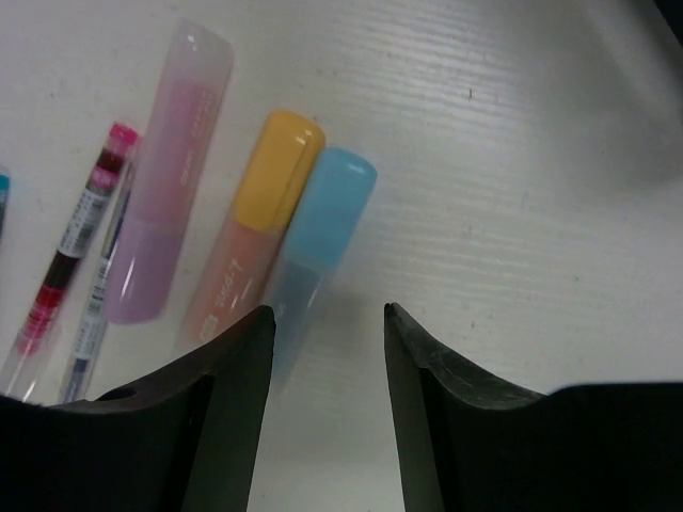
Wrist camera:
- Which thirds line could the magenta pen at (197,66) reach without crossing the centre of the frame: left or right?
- left
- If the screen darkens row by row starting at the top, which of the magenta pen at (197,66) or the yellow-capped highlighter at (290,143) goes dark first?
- the magenta pen
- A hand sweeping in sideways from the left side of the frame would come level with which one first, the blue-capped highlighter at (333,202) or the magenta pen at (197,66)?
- the magenta pen
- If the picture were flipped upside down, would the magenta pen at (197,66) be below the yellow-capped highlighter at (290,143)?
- yes
